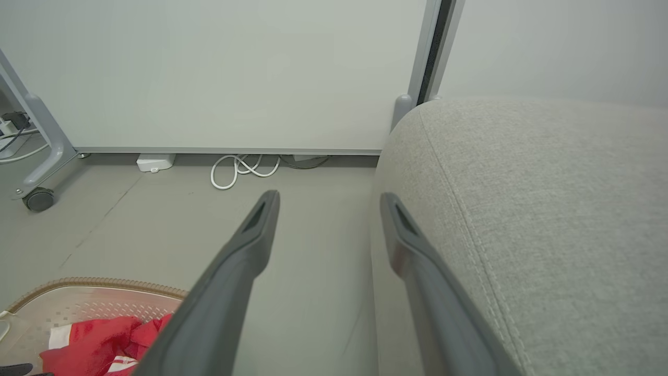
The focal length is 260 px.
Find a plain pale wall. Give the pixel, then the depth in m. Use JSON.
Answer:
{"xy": [209, 68], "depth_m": 0.570}

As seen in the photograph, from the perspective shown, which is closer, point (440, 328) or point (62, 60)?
point (440, 328)

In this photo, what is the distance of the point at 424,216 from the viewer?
0.750 ft

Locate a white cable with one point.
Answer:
(240, 169)

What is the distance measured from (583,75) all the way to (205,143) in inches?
38.19

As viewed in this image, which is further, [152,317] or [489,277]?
[152,317]

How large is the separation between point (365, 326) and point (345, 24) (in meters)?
0.585

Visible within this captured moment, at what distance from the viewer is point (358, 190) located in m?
0.711

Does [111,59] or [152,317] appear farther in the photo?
[111,59]

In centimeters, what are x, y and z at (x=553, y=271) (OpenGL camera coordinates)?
(13.1, -5.0, -14.3)

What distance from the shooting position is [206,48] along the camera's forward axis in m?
0.541

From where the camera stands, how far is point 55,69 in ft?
1.840

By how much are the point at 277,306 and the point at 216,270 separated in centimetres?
45.3

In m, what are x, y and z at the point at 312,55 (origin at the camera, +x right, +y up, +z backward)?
(-0.042, 0.288, -0.555)

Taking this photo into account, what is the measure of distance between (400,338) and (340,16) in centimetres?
55.5

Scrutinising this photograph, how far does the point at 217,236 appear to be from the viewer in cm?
58.3

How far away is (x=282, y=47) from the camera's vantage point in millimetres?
542

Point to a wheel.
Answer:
(38, 200)

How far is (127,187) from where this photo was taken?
2.293 feet

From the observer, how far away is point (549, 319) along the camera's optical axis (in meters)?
0.128
